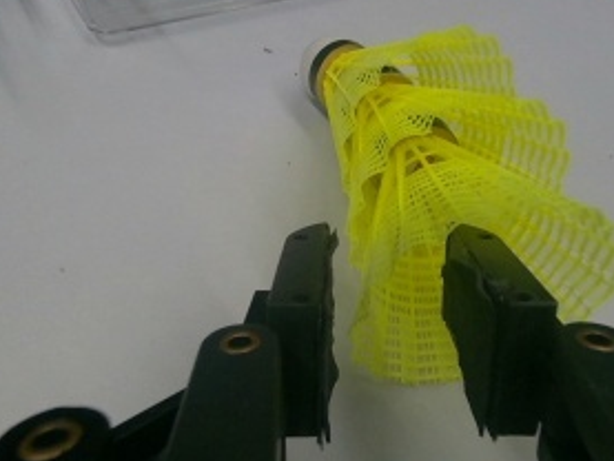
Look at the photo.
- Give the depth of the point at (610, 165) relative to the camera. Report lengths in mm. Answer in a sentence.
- From where the picture was taken, the point at (610, 165) is about 189 mm away.
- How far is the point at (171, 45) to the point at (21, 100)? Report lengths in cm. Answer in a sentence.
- The distance from the point at (171, 45) to the point at (21, 100) is 6 cm.
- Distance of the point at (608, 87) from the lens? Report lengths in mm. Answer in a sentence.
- The point at (608, 87) appears at a camera distance of 223 mm.
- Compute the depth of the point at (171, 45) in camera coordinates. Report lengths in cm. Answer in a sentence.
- From the lens, the point at (171, 45) is about 22 cm away.
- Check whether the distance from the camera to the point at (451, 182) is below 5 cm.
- no
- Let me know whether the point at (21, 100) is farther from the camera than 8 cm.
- yes
